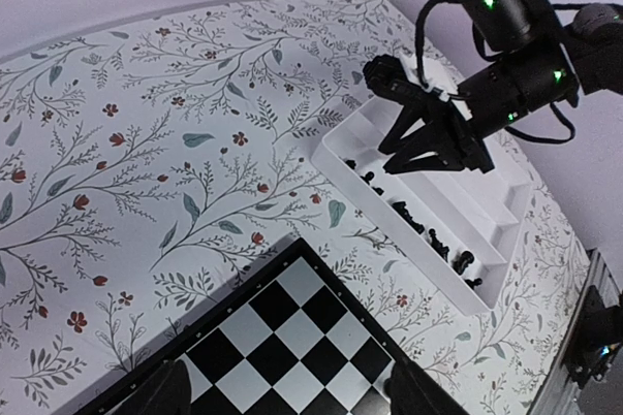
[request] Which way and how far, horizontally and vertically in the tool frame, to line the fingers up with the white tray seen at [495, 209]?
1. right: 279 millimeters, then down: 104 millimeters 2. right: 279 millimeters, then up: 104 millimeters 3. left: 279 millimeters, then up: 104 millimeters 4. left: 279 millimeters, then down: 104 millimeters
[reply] 1
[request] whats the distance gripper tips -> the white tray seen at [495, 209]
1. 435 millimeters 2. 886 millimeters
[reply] 1
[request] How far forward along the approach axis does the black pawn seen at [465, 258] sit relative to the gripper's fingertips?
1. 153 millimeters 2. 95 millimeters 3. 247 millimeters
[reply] 3
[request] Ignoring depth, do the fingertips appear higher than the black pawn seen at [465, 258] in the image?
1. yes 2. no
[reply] 2
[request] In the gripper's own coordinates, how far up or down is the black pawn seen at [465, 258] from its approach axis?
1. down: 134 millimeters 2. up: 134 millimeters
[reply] 1
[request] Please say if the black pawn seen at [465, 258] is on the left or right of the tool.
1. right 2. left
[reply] 1
